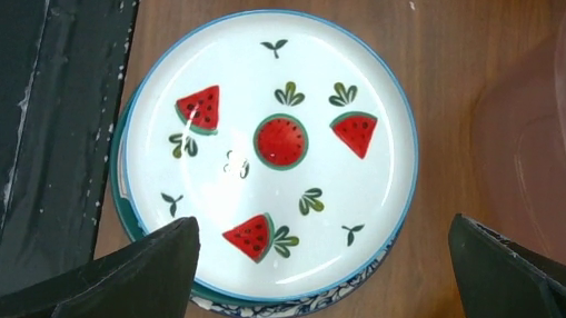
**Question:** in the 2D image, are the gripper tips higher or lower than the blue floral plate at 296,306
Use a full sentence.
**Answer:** The gripper tips are higher in the 2D image.

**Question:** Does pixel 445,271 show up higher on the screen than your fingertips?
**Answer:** No.

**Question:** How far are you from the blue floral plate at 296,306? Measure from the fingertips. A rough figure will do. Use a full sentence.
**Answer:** Right now, the blue floral plate at 296,306 is 189 mm from the gripper tips.

